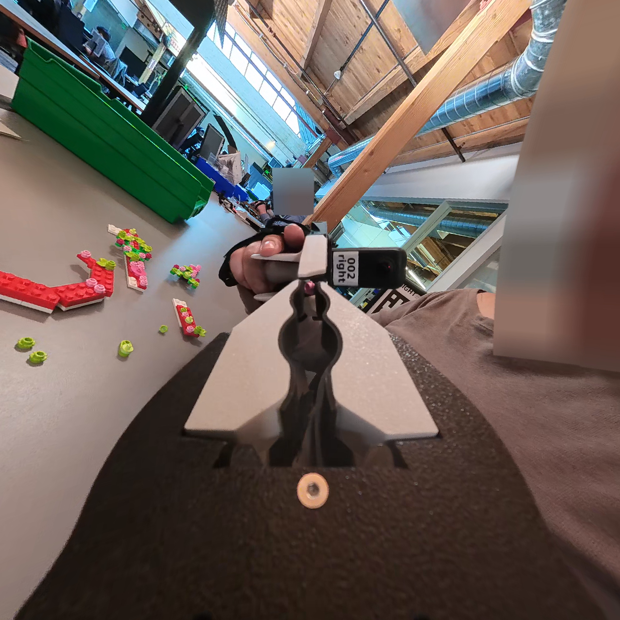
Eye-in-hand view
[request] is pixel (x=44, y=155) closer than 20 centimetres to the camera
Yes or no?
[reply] no
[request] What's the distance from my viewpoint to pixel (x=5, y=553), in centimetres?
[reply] Pixel (x=5, y=553) sits about 10 centimetres away.
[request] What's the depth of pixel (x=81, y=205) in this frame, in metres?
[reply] I'd say 0.33 metres.
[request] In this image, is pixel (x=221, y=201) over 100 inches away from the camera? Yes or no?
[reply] no
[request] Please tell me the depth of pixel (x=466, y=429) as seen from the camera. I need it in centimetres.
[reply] Somewhere near 6 centimetres.
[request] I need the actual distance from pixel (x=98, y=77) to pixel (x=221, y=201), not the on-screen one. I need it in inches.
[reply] Approximately 75 inches.
